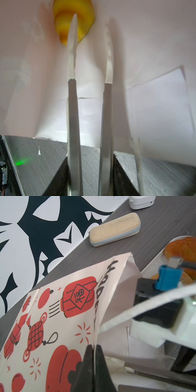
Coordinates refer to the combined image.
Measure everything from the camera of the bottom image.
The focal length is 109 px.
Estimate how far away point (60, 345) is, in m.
0.135
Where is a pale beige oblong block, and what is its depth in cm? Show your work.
Position in the image: (115, 228)
Endpoints: (111, 220), (118, 240)
Span in pixels = √((118 - 111)² + (240 - 220)²) = 21 px
True span ≈ 7.0 cm
Depth = focal length × true span / span in pixels = 109 × 7.0 / 21 = 36.3 cm
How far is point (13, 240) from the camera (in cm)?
36.4
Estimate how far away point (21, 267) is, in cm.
41.8
